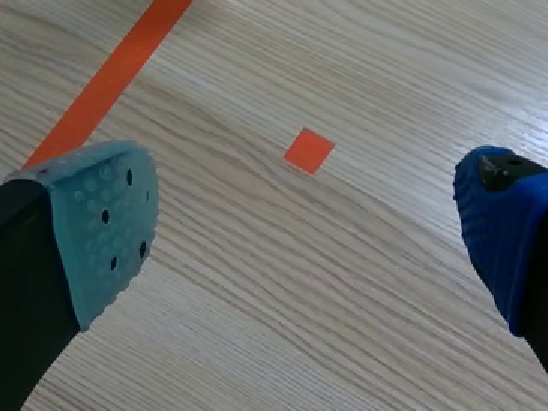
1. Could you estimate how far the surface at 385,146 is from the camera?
30.4 cm.
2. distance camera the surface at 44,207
10.4 cm.
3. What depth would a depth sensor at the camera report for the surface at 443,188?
29.3 cm.
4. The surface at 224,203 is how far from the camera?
30.9 cm.
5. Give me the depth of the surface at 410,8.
32.1 cm.
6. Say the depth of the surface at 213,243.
30.5 cm.
